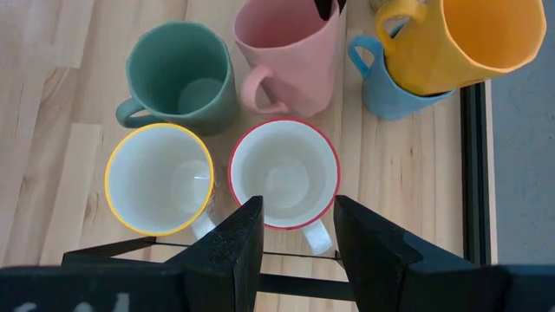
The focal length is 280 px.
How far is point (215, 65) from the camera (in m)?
0.310
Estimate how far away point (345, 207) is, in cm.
9.4
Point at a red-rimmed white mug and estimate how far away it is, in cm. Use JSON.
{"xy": [284, 174], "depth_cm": 31.3}
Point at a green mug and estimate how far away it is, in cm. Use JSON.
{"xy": [179, 76], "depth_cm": 31.3}
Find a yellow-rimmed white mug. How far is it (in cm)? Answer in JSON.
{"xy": [160, 178], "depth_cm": 27.7}
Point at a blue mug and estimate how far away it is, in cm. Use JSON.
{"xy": [381, 87], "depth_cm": 30.3}
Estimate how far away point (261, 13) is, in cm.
23.9
